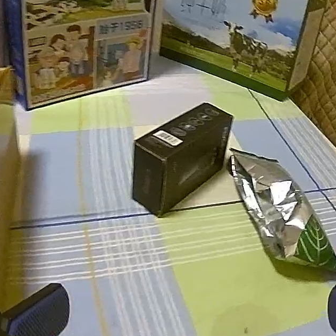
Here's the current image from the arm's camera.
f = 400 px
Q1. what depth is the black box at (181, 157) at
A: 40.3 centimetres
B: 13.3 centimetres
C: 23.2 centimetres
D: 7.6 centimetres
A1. A

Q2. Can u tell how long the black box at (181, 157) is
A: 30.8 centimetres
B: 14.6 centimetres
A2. B

